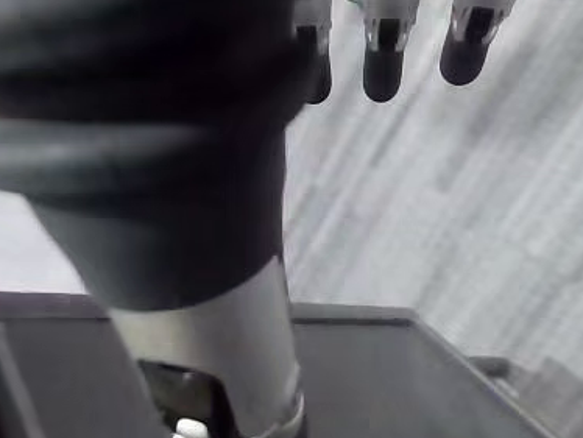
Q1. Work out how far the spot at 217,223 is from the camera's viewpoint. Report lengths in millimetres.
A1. around 63 millimetres

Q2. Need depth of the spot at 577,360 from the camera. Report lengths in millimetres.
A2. around 570 millimetres

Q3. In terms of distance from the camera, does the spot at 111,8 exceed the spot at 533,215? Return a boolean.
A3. false

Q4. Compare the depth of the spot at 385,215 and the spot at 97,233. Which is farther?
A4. the spot at 385,215

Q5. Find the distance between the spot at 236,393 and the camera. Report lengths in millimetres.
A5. around 78 millimetres

